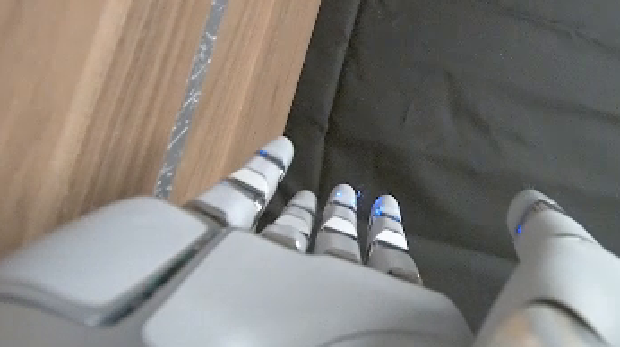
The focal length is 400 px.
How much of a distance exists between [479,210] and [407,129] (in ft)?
0.45

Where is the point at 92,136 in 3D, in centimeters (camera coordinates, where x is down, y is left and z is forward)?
(-1.4, 8.3, 17.3)

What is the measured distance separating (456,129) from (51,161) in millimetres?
443

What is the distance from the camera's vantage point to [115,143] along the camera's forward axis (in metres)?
0.19

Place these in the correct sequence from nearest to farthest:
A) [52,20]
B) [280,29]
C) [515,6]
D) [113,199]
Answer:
1. [52,20]
2. [113,199]
3. [280,29]
4. [515,6]

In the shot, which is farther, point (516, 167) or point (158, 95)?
point (516, 167)

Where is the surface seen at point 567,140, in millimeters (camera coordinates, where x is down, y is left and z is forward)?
(-40, -341, 474)

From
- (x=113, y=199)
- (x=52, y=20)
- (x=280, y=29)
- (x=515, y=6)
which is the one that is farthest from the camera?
(x=515, y=6)

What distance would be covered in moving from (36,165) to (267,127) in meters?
0.30

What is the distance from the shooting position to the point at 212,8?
23.8 cm

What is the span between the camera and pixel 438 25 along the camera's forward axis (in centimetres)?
49.7

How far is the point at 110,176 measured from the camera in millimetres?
193

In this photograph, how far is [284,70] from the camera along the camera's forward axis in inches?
17.08

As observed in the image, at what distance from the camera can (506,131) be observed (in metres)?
0.49

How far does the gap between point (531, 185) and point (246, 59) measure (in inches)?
15.25

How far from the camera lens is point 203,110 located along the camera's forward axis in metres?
0.27

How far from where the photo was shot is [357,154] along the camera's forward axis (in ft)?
1.68

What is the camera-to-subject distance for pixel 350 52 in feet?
1.69

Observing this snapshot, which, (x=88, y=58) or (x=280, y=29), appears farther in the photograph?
(x=280, y=29)

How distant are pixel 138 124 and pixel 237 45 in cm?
11.5

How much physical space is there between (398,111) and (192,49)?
12.93 inches

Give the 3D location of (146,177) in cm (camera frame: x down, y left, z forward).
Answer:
(0.2, 8.2, 22.4)

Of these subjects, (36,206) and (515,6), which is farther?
(515,6)
